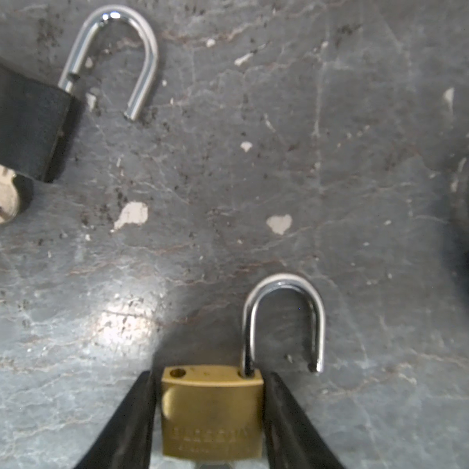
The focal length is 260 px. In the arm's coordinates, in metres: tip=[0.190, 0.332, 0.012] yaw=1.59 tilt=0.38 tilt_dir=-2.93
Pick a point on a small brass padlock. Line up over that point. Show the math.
Small brass padlock: pixel (213, 396)
Where the gripper would land: (206, 384)
Error right in the picture ~ 0.004 m
Error up in the picture ~ 0.003 m
Picture right, in the arm's axes = (cos(yaw), sin(yaw)) = (cos(1.59), sin(1.59)) = (-0.019, 1.000)
Picture up, in the arm's axes = (-sin(yaw), cos(yaw)) = (-1.000, -0.019)
Move = error right * picture right + error up * picture up = 0.004 * (-0.019, 1.000) + 0.003 * (-1.000, -0.019) = (-0.003, 0.004) m
New position = tip + move = (0.190, 0.332) + (-0.003, 0.004) = (0.187, 0.336) m
Length of the move = sqrt((-0.003)**2 + 0.004**2) = 0.005 m
Lined up before the move (within 0.02 m)? 0.005 < 0.02, so yes
